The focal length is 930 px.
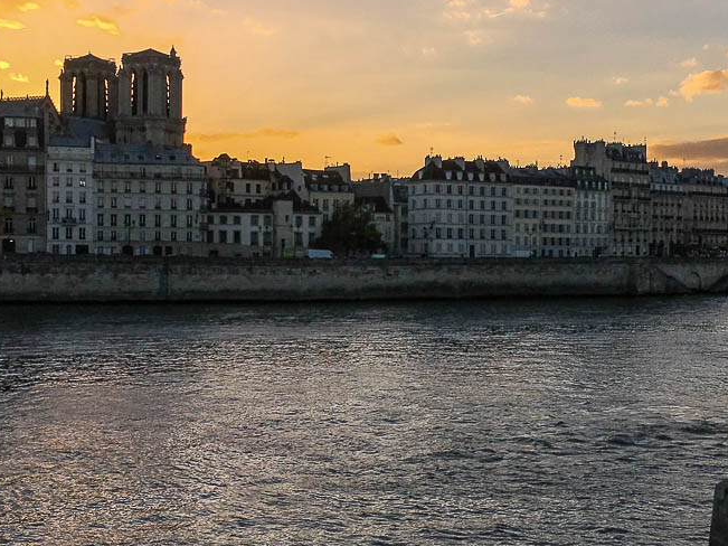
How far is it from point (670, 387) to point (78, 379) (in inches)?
1258

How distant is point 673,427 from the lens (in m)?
38.5

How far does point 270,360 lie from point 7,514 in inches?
1285

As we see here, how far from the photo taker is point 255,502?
28455 mm

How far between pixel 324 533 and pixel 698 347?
4962cm

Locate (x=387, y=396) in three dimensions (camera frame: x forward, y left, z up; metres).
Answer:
(46.81, -1.20, -6.24)

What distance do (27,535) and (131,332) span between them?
50.0 metres

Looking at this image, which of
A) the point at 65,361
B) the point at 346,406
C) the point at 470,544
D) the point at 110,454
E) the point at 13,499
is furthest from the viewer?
the point at 65,361

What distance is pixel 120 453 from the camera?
3493 cm

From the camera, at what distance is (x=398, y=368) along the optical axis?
5692 centimetres

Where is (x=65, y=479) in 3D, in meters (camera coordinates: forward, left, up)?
(31.26, 9.95, -6.90)

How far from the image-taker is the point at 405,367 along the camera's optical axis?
2261 inches

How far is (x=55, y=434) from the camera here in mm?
37868

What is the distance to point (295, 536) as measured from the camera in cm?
2541

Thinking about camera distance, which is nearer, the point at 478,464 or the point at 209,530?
the point at 209,530

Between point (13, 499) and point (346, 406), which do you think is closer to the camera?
point (13, 499)

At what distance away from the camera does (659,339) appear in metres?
72.5

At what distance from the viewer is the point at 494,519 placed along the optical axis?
26.5 m

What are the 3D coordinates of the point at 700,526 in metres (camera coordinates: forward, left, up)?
(25.64, -9.39, -7.07)

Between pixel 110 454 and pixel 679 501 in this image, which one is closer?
pixel 679 501

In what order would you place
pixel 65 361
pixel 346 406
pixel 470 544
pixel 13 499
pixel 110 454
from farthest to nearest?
pixel 65 361 → pixel 346 406 → pixel 110 454 → pixel 13 499 → pixel 470 544

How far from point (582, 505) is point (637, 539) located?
10.3 feet

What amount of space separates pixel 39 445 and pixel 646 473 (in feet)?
73.8
